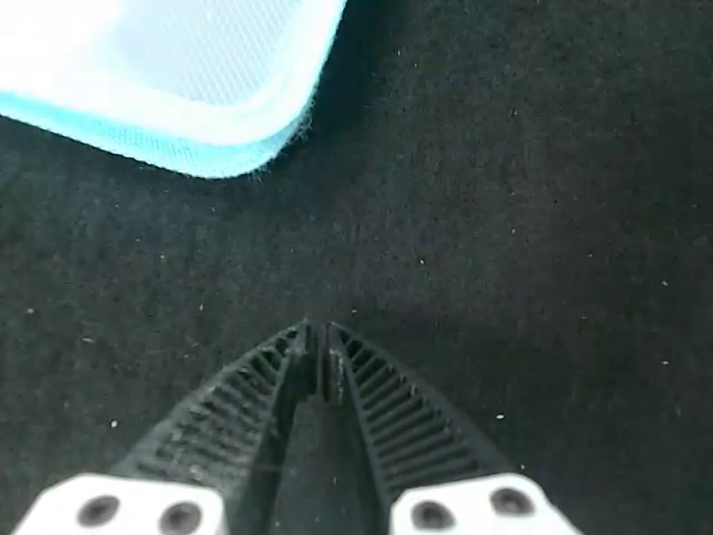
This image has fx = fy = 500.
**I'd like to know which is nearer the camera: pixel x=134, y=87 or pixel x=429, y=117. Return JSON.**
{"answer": "pixel x=134, y=87"}

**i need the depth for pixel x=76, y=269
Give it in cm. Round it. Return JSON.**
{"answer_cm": 14}

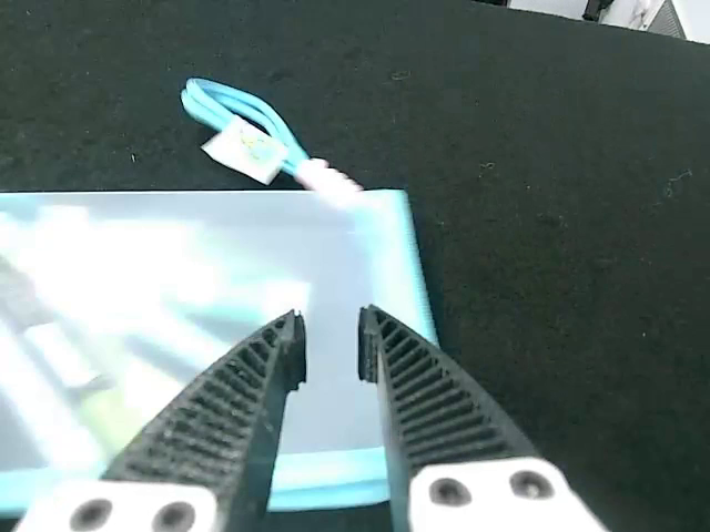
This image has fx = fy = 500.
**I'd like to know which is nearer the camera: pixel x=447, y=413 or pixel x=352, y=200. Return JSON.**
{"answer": "pixel x=447, y=413"}

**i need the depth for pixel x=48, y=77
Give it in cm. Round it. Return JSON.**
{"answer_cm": 34}

